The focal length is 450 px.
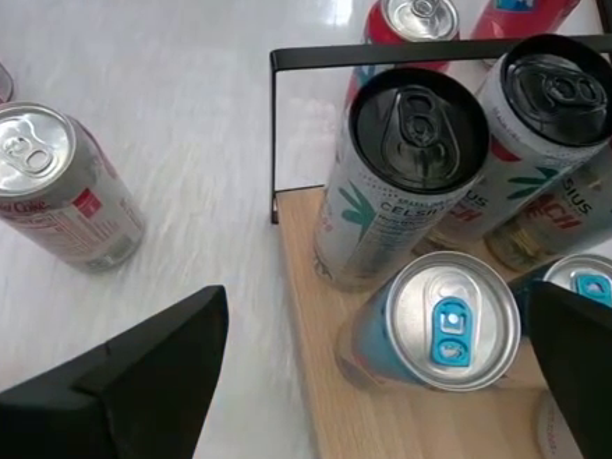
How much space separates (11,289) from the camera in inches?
12.97

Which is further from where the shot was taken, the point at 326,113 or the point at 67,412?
the point at 326,113

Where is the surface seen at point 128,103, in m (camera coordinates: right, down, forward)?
(-0.148, -0.106, 0.391)

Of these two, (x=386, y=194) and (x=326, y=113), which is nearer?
(x=386, y=194)

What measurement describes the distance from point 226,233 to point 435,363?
0.23 metres

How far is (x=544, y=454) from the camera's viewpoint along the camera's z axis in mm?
271

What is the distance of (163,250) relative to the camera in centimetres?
34.8

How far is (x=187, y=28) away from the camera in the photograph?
1.388ft

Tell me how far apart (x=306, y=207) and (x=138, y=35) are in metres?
0.24

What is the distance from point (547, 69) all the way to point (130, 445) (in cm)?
19.7

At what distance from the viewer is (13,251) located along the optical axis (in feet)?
1.11

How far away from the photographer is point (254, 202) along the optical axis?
36.8 centimetres

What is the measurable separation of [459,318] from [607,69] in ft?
0.40

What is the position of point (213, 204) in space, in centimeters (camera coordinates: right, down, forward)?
(-7.2, -2.0, 36.5)

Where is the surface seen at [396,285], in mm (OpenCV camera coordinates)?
(34, 21, 167)

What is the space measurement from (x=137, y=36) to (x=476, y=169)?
36.3cm

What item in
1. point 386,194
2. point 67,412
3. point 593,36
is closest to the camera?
point 67,412

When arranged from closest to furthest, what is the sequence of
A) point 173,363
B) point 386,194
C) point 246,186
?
1. point 173,363
2. point 386,194
3. point 246,186

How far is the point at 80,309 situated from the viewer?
328mm

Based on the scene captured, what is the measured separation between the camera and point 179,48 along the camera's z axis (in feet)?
1.36

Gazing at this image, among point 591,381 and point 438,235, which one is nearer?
point 591,381

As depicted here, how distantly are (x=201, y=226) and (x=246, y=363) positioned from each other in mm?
110

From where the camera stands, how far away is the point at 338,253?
242 millimetres
